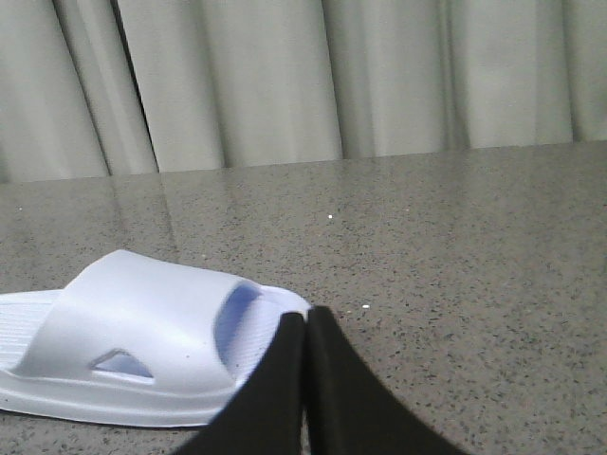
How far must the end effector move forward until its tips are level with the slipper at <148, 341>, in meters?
about 0.085 meters
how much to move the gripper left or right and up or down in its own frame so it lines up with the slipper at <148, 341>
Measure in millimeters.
73 millimeters left / 59 millimeters down
